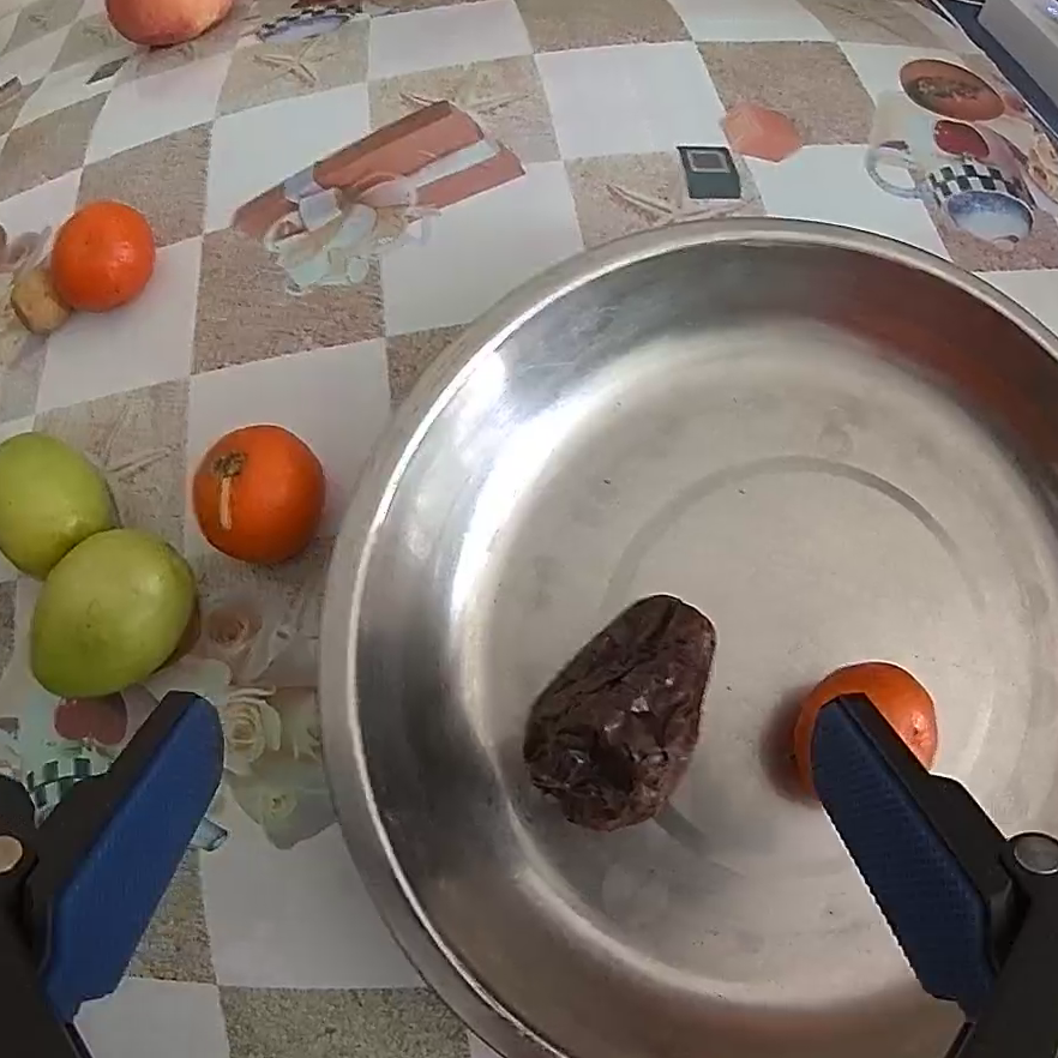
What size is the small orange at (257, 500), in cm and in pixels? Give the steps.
Physical size: about 3.4 cm
Edge pixels: (257, 425), (257, 563)
Apparent size = 563 - 425 = 138 px
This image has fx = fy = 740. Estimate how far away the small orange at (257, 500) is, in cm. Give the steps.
Distance from the camera = focal length * physical size / apparent size = 740 * 3.4 / 138 = 18.2 cm
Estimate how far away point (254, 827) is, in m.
0.167
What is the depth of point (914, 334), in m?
0.189
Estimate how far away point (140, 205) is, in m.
0.246
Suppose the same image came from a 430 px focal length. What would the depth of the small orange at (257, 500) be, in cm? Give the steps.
Distance from the camera = focal length * physical size / apparent size = 430 * 3.4 / 138 = 10.6 cm
